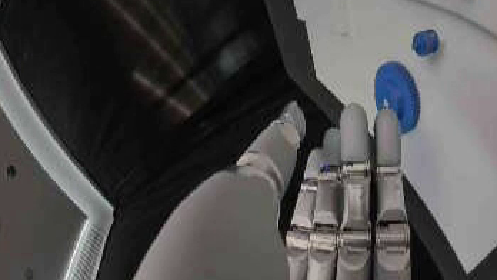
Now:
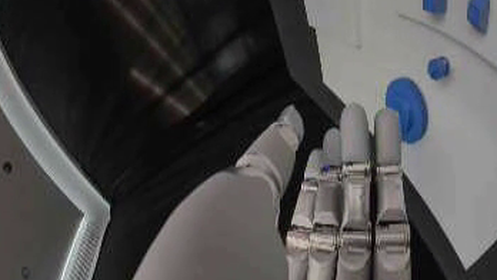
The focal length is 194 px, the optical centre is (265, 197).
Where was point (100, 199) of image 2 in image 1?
[103, 201]
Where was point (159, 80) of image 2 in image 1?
[160, 82]
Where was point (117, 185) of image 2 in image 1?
[120, 187]
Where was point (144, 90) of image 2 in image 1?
[146, 92]
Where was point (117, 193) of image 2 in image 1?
[120, 195]
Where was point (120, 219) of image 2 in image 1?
[123, 221]
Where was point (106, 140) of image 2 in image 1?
[109, 142]
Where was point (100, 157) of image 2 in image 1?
[103, 159]
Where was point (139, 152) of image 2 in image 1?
[141, 153]
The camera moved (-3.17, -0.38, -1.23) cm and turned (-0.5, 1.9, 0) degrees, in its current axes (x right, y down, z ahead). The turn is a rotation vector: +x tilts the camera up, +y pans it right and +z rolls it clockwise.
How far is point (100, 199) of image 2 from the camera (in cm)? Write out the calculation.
In image 1: (103, 201)
Lens distortion: too large to triangulate
Depth by eye ≈ 130.4 cm
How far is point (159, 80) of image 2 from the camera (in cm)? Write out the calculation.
In image 1: (160, 82)
Lens distortion: too large to triangulate
Depth by eye ≈ 90.6 cm
